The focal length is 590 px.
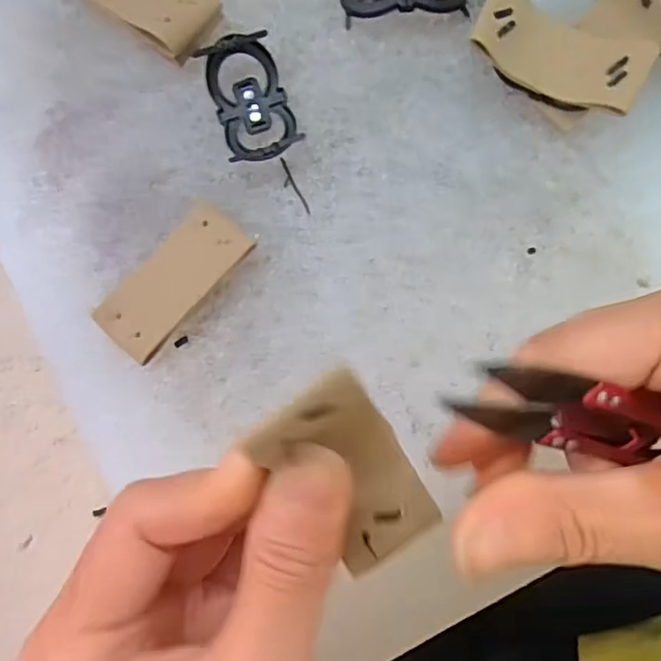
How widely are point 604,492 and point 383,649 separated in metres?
0.109

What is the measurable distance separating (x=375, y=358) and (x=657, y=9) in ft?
0.502

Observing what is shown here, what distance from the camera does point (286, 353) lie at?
214mm

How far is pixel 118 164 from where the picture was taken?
8.90 inches

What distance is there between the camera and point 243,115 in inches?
8.82

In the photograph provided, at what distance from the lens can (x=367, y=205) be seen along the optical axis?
8.64 inches

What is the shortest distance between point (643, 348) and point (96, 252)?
187mm

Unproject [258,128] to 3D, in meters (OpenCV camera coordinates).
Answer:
(-0.027, -0.076, 0.223)

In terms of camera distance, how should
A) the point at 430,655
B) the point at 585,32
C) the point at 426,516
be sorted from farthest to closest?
the point at 430,655, the point at 585,32, the point at 426,516

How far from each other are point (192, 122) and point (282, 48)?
45mm

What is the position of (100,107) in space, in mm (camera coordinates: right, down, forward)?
(-90, -87, 230)

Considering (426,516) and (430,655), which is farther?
(430,655)

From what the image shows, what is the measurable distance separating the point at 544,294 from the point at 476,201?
0.137ft

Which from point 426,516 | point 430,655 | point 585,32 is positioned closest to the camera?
point 426,516

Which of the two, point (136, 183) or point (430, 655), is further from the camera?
point (430, 655)

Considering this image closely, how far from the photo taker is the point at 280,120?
223 mm

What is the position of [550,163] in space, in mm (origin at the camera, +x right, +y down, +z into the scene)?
(81, -61, 217)

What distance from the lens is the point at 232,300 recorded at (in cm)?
21.8

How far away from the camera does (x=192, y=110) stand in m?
0.229

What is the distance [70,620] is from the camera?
0.125m

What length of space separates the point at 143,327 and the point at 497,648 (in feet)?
0.928

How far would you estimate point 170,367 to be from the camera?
216 millimetres
